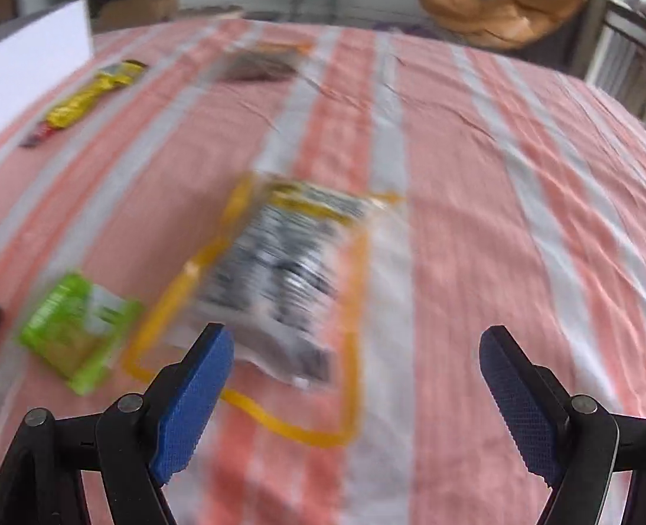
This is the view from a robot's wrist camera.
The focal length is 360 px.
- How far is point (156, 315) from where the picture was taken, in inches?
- ~6.5 in
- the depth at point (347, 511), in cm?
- ~11.6 cm
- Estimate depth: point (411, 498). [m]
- ~0.119 m
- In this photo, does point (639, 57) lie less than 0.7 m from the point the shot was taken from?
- No
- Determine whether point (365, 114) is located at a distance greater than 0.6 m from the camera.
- No
